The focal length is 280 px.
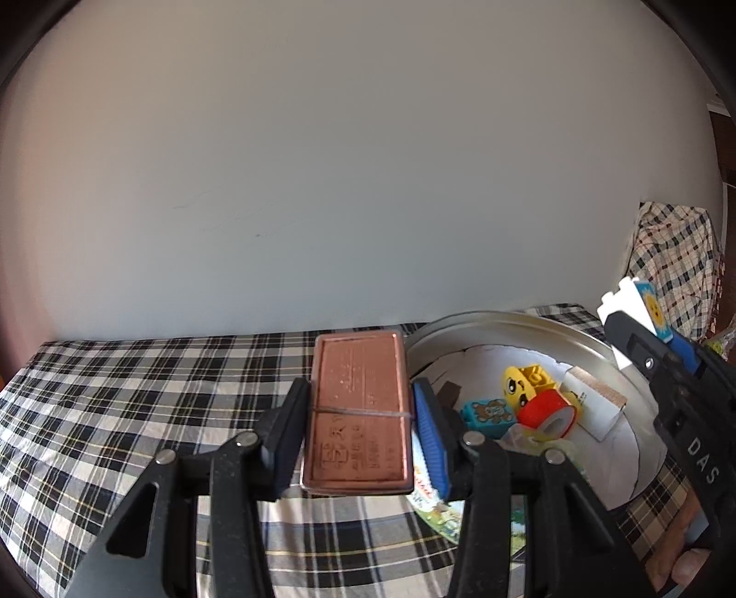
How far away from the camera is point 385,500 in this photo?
0.541 ft

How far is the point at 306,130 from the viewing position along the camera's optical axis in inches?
11.12

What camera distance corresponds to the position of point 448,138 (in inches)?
12.17

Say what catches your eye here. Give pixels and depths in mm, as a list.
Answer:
- teal bear block [487,411]: 194 mm
- yellow face block [517,386]: 224 mm
- plain pale wall [345,161]: 308 mm
- tin [529,322]: 291 mm
- white box [593,405]: 185 mm
- black-and-white plaid cloth [138,400]: 228 mm

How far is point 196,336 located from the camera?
14.25 inches

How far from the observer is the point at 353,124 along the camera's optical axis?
28.8 cm

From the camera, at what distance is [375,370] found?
11.5cm

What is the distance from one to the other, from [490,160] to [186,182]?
0.416m

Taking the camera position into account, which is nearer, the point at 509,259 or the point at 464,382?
the point at 464,382

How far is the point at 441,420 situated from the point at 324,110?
1.141 feet

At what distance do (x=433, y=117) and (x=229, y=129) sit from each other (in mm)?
261

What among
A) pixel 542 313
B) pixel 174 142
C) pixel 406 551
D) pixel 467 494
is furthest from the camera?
pixel 542 313

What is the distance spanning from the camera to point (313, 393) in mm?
110

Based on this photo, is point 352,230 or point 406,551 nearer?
point 406,551

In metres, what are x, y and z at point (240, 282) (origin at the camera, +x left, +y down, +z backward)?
(0.158, -0.043, -0.347)

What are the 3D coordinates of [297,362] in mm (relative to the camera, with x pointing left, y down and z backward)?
(73, 55, -320)

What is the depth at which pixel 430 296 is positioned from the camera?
0.406 metres

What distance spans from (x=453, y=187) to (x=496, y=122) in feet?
0.435
